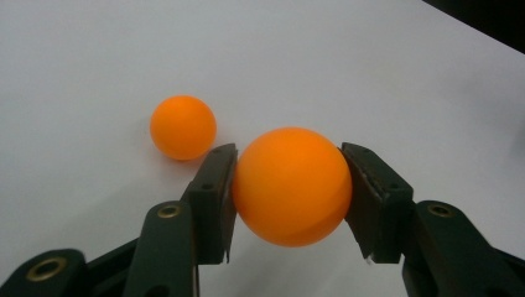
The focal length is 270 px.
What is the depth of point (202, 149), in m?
0.165
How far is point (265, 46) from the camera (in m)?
0.272
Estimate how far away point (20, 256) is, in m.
0.128
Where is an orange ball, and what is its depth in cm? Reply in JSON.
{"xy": [292, 178], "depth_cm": 6.9}
